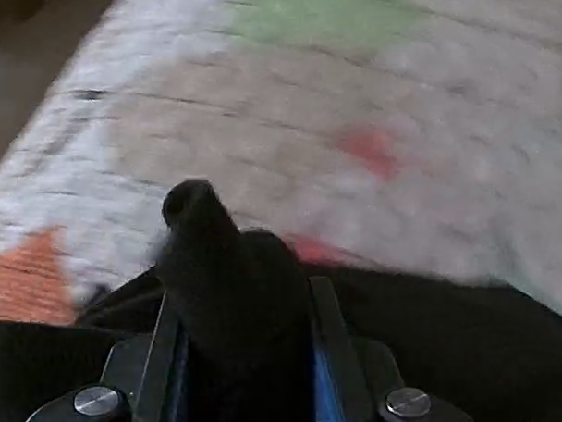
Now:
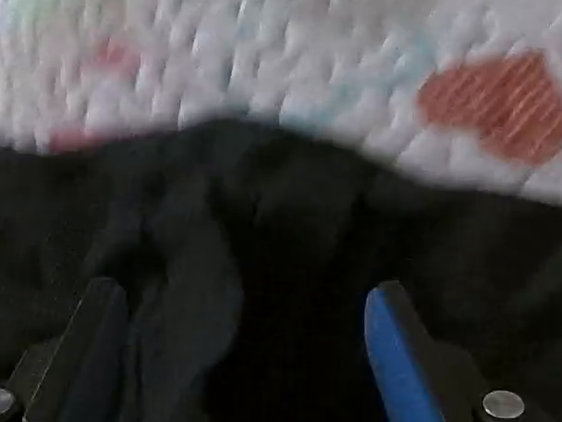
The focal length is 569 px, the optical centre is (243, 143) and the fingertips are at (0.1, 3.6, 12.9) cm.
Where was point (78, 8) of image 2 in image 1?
[319, 58]
